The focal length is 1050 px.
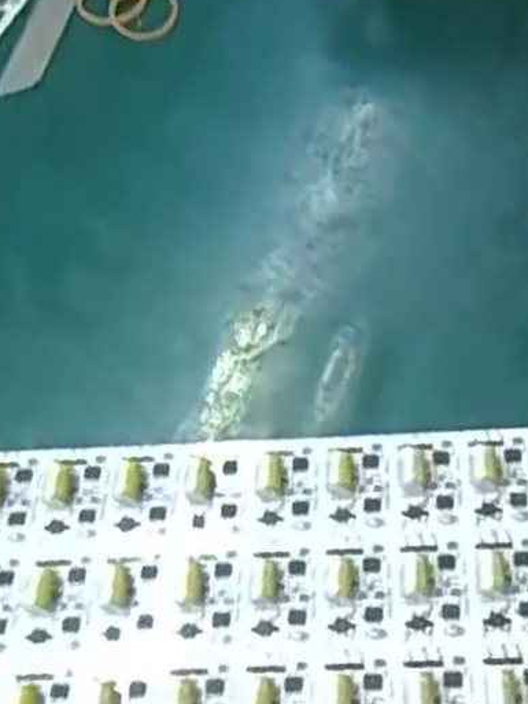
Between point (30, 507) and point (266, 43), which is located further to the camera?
point (266, 43)

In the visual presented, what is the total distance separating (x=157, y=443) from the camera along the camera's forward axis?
35.0 centimetres

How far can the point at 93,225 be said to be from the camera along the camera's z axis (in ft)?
1.337

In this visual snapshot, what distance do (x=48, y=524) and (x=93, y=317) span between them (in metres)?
0.081

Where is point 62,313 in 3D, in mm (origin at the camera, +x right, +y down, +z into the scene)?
(-71, -14, 386)

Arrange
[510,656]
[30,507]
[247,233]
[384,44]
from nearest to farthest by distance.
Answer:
1. [510,656]
2. [30,507]
3. [247,233]
4. [384,44]

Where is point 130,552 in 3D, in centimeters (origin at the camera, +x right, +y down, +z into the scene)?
(-4.1, 6.2, 33.0)

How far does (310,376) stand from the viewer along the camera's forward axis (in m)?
0.357

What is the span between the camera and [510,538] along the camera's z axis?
312mm

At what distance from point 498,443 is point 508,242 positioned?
85mm

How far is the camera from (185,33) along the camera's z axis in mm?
464

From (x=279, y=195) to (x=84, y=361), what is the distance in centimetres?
9.8

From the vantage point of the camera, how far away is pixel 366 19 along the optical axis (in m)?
0.452

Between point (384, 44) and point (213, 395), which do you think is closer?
point (213, 395)

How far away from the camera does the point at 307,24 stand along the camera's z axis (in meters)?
0.453

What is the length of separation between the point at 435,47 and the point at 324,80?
4.8 centimetres

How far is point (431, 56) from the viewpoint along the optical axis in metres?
0.433

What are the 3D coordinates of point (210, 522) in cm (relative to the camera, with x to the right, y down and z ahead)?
(-1.6, 5.3, 33.1)

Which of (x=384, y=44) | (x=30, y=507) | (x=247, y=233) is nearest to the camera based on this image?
(x=30, y=507)

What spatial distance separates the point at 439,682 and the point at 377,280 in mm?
146

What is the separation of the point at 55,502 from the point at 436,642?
12.8cm

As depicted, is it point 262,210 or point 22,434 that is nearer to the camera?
point 22,434

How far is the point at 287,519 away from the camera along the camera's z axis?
0.328 metres
